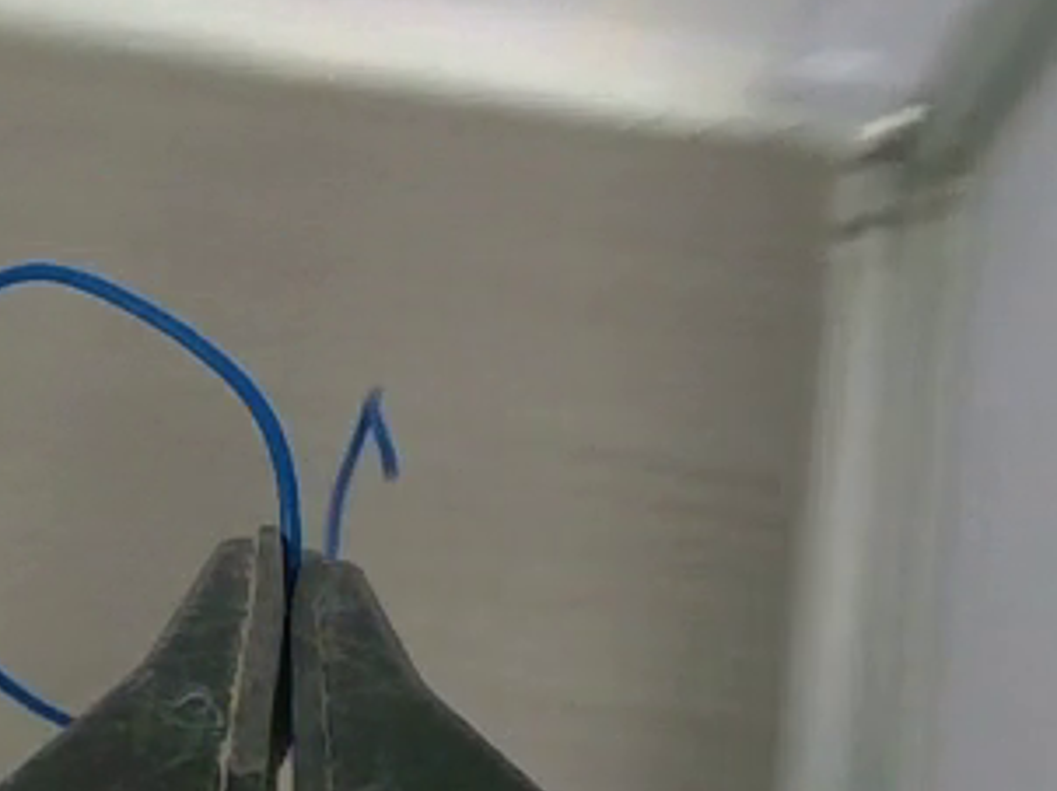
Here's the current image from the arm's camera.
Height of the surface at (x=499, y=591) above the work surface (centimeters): 0.0
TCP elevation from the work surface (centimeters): 38.4
